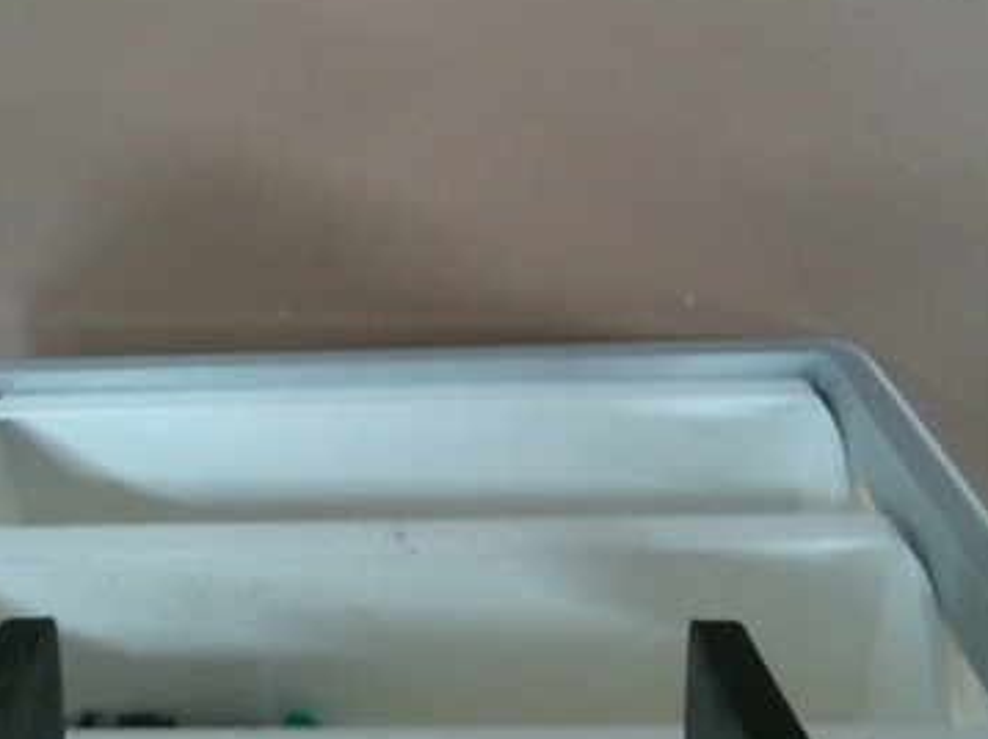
The drawer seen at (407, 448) is at a depth of 324 mm.
